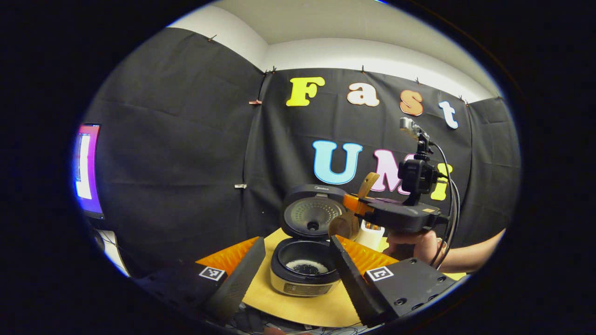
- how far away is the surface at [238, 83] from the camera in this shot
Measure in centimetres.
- About 87.1 centimetres from the camera.
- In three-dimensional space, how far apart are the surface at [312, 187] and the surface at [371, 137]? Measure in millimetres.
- I get 739 millimetres.
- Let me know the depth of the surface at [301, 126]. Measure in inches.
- That's 41.3 inches.
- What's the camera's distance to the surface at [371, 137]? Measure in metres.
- It's roughly 0.903 metres from the lens.
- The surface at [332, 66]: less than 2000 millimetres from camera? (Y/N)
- Y.
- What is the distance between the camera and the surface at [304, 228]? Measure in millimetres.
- Roughly 496 millimetres from the viewpoint.
